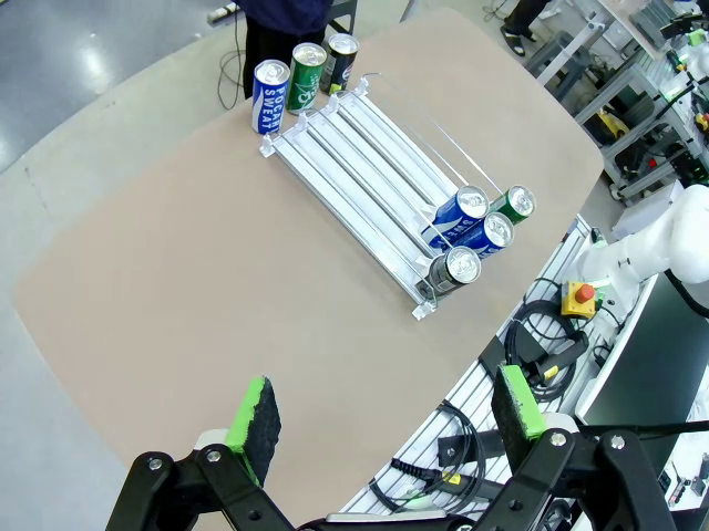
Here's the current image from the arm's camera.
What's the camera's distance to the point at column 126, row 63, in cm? 156.8 cm
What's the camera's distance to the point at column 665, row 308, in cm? 90.4 cm
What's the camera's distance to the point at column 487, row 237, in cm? 52.9 cm
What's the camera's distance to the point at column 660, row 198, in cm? 169.3 cm
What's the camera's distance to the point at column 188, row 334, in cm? 53.2 cm
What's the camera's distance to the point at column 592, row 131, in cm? 208.3 cm
